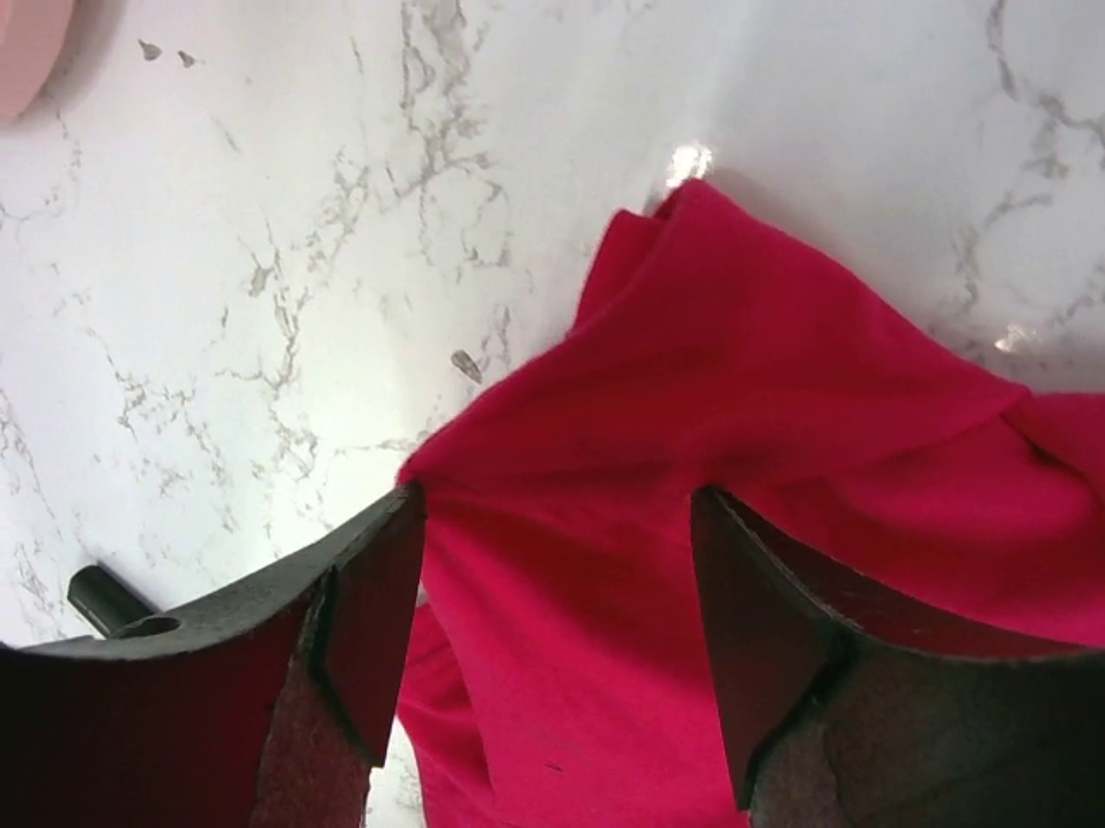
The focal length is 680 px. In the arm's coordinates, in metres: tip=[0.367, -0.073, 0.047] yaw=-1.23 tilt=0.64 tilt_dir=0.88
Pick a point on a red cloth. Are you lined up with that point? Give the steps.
Red cloth: pixel (727, 357)
Going straight down, the gripper lands at: (569, 484)
Gap right in the image ~ 0.033 m
Gap up in the image ~ 0.032 m
Image right, in the arm's axes = (cos(yaw), sin(yaw)) = (cos(-1.23), sin(-1.23)) = (0.334, -0.942)
Image up, in the arm's axes = (-sin(yaw), cos(yaw)) = (0.942, 0.334)
Move = gap right * image right + gap up * image up = 0.033 * (0.334, -0.942) + 0.032 * (0.942, 0.334) = (0.041, -0.020) m
Goal = tip + move = (0.367, -0.073) + (0.041, -0.020) = (0.408, -0.093) m
Length of the move = sqrt(0.041**2 + (-0.020)**2) = 0.046 m
Lined up (within 0.02 m)? 0.046 >= 0.02, so no
